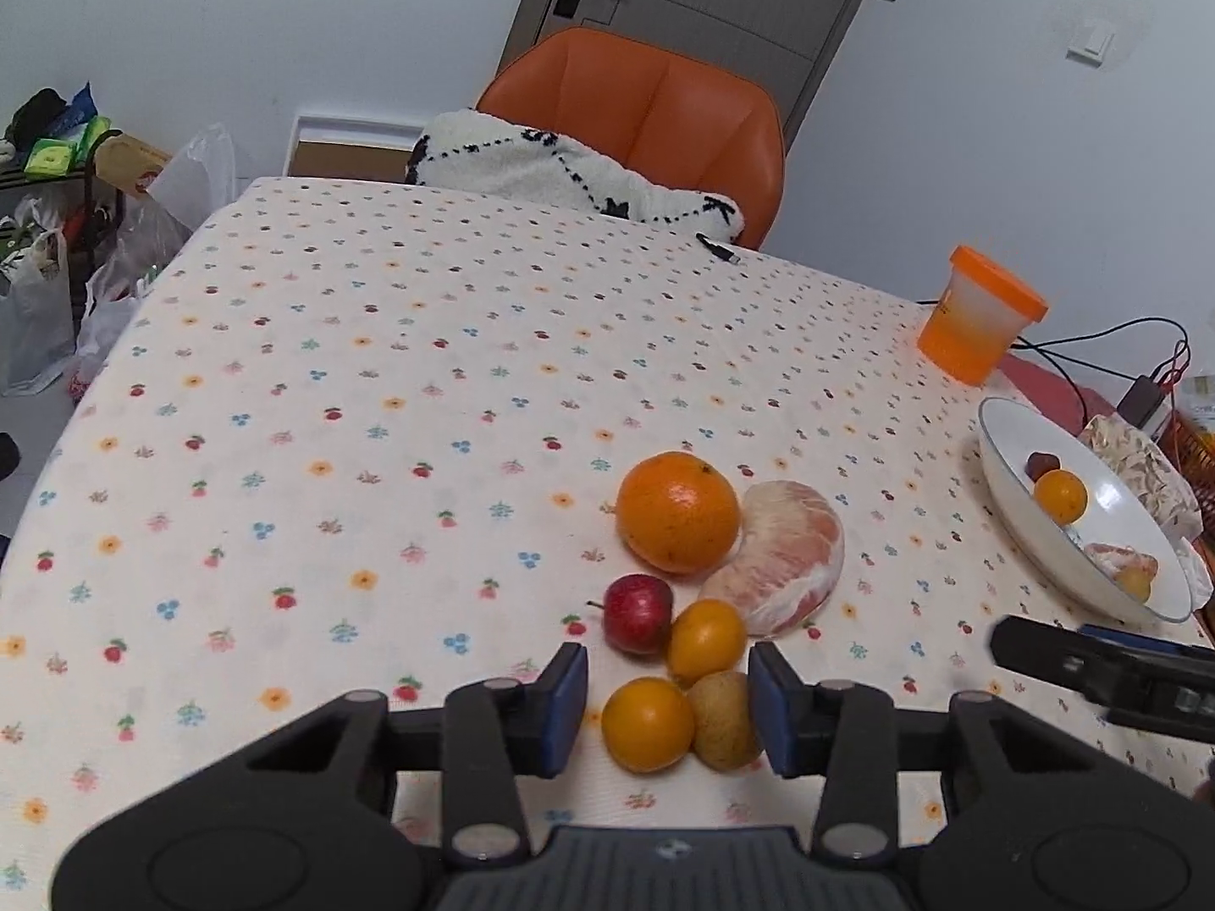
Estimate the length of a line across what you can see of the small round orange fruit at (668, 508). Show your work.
True size: about 4.2 cm
Edges: (620, 484), (733, 541)
Size in the image = sqrt((733 - 620)^2 + (541 - 484)^2) = 127 px
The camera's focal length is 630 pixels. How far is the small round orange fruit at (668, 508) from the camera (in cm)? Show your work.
Distance from the camera = focal length * true size / size in the image = 630 * 4.2 / 127 = 20.8 cm
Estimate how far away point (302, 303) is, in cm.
25.5
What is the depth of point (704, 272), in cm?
46.4
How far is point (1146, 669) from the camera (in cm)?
14.4
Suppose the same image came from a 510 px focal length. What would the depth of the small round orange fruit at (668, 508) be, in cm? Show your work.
Distance from the camera = focal length * true size / size in the image = 510 * 4.2 / 127 = 16.9 cm
